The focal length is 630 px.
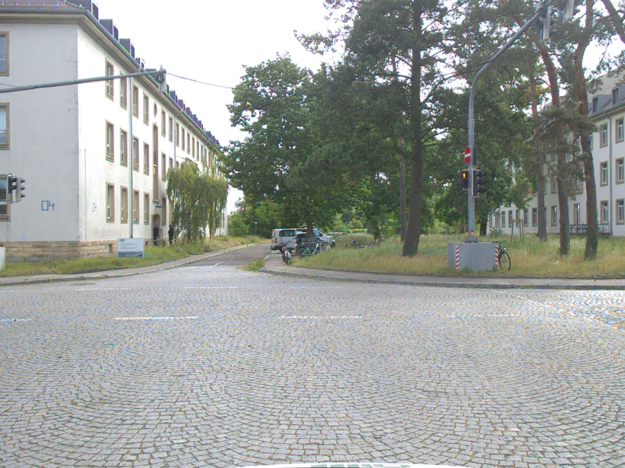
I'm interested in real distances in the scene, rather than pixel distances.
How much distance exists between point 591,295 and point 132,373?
11539mm

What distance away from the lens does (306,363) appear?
24.1 ft

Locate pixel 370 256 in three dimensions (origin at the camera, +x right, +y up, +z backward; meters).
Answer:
(2.63, -0.98, -28.74)

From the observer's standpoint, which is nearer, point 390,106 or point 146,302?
point 146,302

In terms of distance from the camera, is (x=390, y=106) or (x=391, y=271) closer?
(x=391, y=271)

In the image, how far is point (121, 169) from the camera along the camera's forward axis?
40.0 m

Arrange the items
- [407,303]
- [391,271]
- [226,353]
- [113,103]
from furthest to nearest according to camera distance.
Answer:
[113,103]
[391,271]
[407,303]
[226,353]

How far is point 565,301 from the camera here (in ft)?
43.7

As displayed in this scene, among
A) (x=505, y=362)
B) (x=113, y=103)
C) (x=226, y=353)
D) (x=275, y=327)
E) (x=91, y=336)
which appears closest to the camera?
(x=505, y=362)

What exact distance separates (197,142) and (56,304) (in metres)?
58.2

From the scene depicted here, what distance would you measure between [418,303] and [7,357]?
8.01m

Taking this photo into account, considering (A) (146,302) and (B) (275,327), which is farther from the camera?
(A) (146,302)

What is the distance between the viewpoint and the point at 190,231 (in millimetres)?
51248

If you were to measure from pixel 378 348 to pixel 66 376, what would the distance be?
12.6ft

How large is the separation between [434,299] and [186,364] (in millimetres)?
7750

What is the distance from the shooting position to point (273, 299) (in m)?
14.1

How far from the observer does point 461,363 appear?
294 inches

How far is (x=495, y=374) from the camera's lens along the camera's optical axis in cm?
680

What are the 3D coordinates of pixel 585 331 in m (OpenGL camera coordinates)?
(4.20, -1.43, -9.62)

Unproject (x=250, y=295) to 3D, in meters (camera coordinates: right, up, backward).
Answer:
(-1.47, -1.39, -15.04)

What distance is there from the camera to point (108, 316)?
11698 mm

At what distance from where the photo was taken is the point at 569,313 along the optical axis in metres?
11.7

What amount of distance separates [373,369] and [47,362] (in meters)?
3.95
